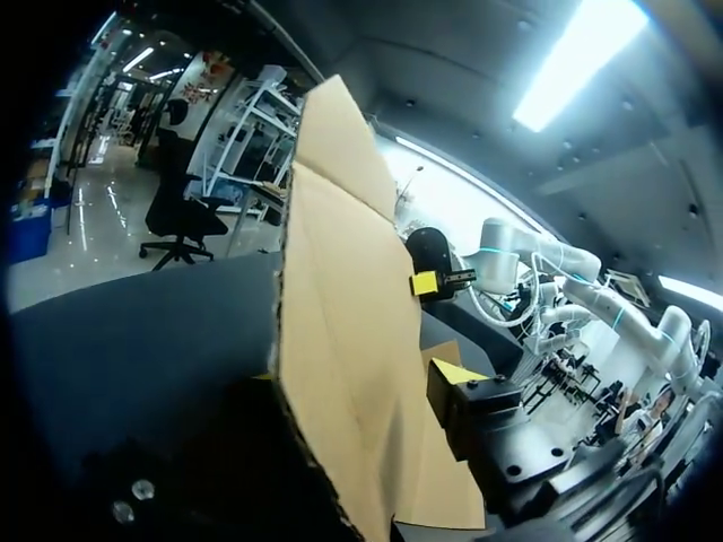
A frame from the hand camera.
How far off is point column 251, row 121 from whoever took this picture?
Roughly 214.0 cm.
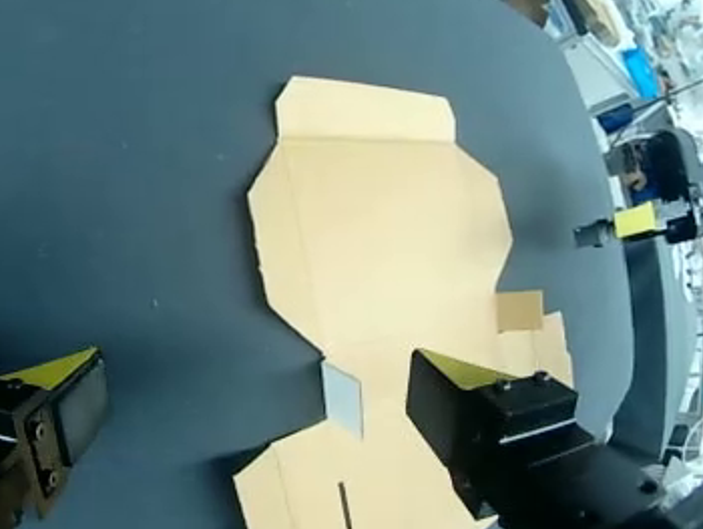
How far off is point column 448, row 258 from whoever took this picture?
Roughly 34.2 cm.
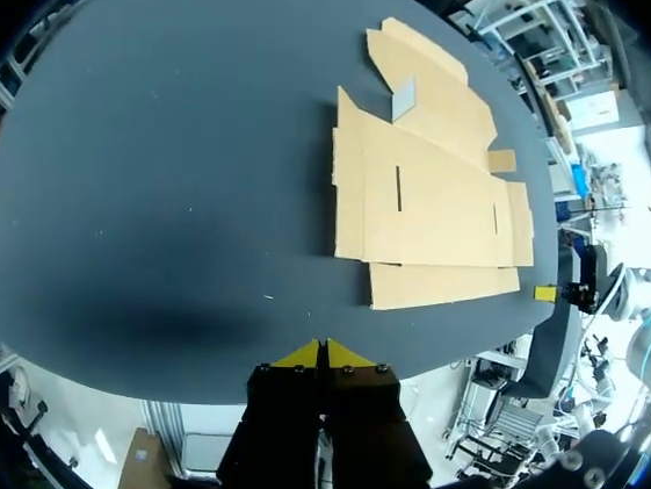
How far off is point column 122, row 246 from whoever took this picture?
Roughly 12.1 cm.
